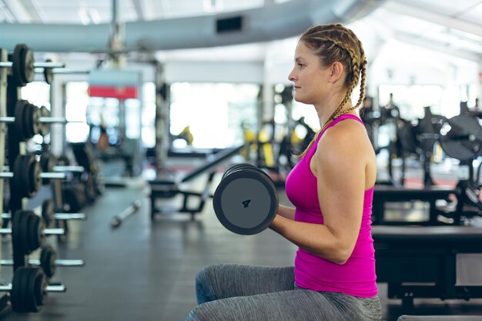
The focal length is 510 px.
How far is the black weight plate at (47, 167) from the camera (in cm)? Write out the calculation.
Edge pixels: (45, 151), (49, 183)
True span ≈ 17.3 cm
Span in the image = √((49 - 45)² + (183 - 151)²) = 32 px
Distance from the camera = focal length · true span / span in the image = 510 · 17.3 / 32 = 275.7 cm
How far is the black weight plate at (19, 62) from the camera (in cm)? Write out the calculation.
Edge pixels: (21, 43), (20, 85)
True span ≈ 16.9 cm
Span in the image = √((21 - 20)² + (85 - 43)²) = 42 px
Distance from the camera = focal length · true span / span in the image = 510 · 16.9 / 42 = 205.2 cm
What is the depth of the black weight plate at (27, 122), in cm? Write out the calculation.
Edge pixels: (27, 101), (28, 139)
True span ≈ 15.5 cm
Span in the image = √((28 - 27)² + (139 - 101)²) = 38 px
Distance from the camera = focal length · true span / span in the image = 510 · 15.5 / 38 = 208.0 cm
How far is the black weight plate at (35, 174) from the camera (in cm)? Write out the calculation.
Edge pixels: (35, 156), (34, 195)
True span ≈ 16.2 cm
Span in the image = √((35 - 34)² + (195 - 156)²) = 39 px
Distance from the camera = focal length · true span / span in the image = 510 · 16.2 / 39 = 211.8 cm
